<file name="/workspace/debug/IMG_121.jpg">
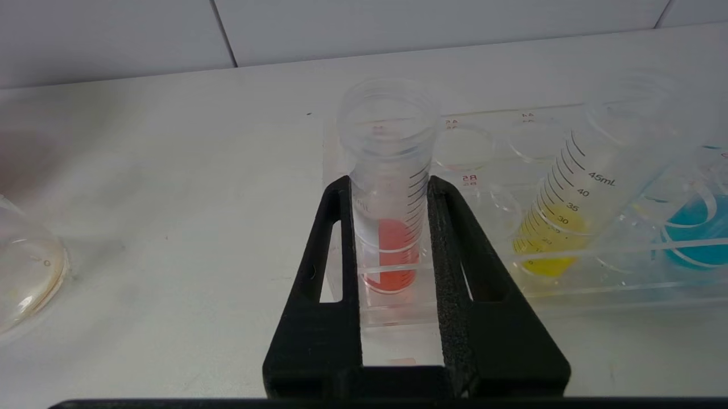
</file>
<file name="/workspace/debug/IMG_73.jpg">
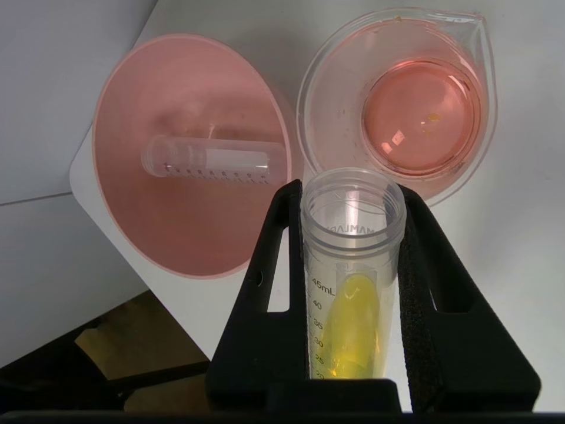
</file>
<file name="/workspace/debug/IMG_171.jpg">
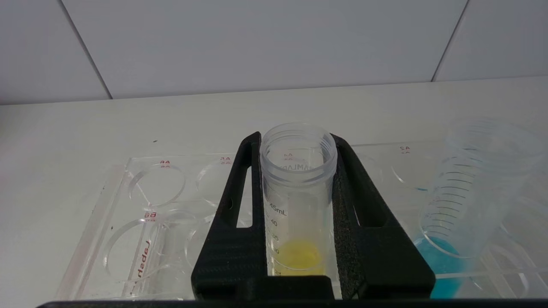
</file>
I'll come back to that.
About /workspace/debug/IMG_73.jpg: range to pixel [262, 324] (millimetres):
78
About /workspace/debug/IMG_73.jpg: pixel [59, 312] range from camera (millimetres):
639
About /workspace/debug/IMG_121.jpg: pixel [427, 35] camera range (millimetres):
344
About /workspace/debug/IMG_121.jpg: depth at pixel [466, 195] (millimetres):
242
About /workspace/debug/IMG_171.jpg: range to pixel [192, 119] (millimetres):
309
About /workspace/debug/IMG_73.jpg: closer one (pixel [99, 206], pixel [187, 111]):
pixel [187, 111]
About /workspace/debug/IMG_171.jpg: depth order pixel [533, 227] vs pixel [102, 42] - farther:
pixel [102, 42]
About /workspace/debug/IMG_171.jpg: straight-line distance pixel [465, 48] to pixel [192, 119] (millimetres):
322
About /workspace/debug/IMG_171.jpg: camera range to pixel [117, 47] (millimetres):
297
